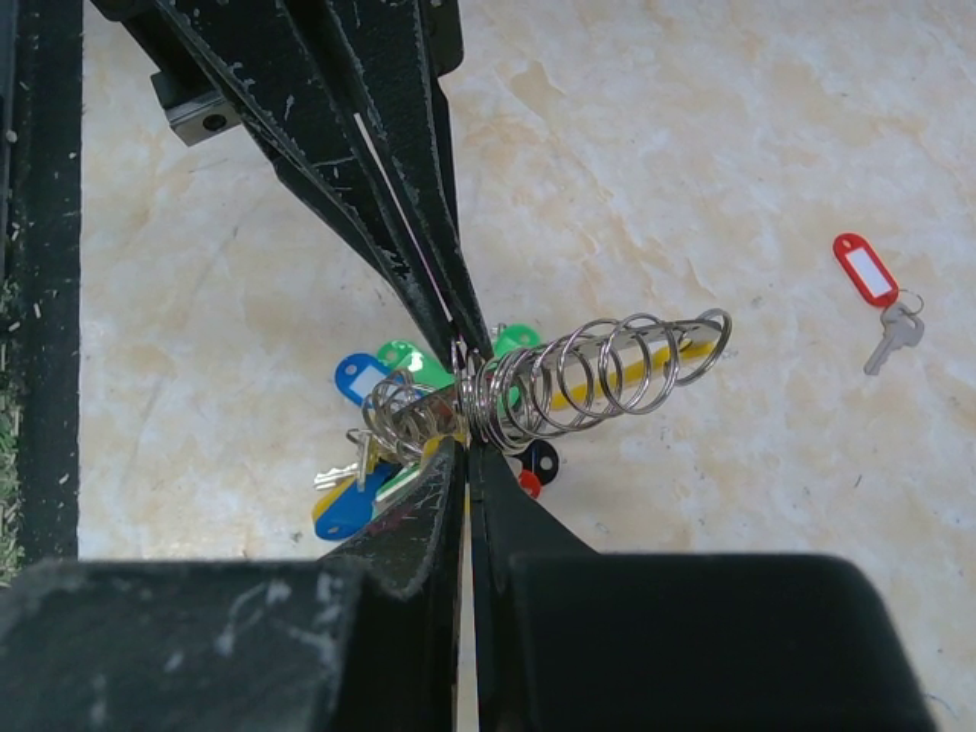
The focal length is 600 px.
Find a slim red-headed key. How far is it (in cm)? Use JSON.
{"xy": [856, 255], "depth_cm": 34.4}
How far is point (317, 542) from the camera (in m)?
0.25
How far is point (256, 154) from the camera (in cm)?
30.9
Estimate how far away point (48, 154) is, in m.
0.31
